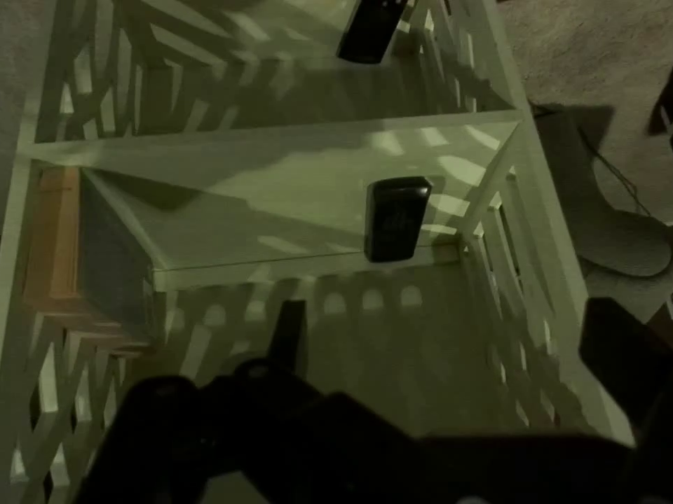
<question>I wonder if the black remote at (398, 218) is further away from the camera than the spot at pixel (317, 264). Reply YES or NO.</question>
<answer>NO</answer>
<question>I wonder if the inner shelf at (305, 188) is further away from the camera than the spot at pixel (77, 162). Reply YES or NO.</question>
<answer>YES</answer>
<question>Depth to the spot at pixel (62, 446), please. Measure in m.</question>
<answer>0.389</answer>
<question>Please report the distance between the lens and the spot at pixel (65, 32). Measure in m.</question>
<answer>0.464</answer>
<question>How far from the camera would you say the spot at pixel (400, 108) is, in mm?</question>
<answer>706</answer>
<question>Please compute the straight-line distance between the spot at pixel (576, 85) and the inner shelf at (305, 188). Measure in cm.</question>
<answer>140.0</answer>
